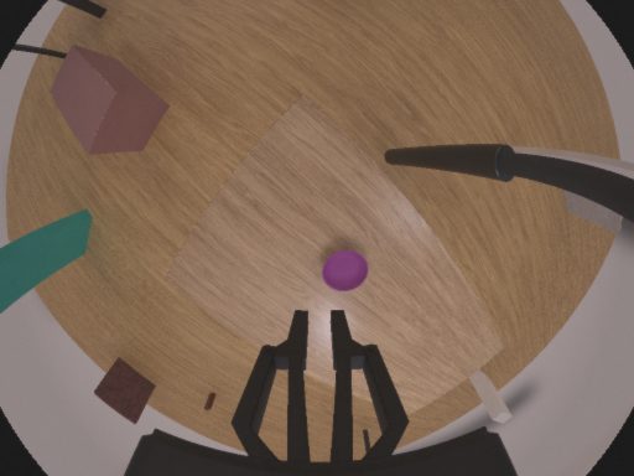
What's the camera depth reading for pixel [461, 139]? Answer: ~111.5 centimeters
In this picture, how far from the camera is pixel [508, 215]? Answer: ~128.7 centimeters
camera to pixel [91, 189] distance pls Answer: ~114.0 centimeters
Which is at a greater distance from the camera, pixel [363, 180] or pixel [224, 72]? Answer: Pixel [224, 72]
The bowl at [344, 270] from pixel [91, 189], distance? Answer: ~210.6 centimeters
If I drew a straight line from pixel [479, 247] to pixel [461, 139], how long would it be? Answer: ~80.2 centimeters
